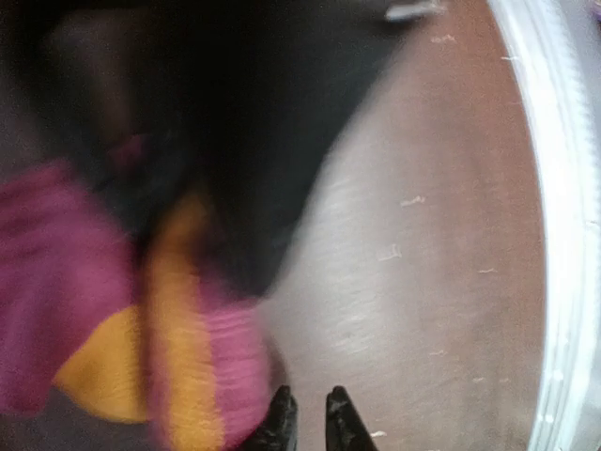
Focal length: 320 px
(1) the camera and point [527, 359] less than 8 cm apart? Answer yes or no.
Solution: No.
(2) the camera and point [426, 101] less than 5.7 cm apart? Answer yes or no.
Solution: No.
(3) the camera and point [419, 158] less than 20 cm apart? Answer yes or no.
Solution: Yes.
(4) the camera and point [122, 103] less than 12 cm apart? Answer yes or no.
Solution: Yes.
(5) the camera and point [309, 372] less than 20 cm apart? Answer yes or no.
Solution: Yes.
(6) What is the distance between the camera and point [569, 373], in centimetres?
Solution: Measured from the camera, point [569, 373] is 21.4 cm away.
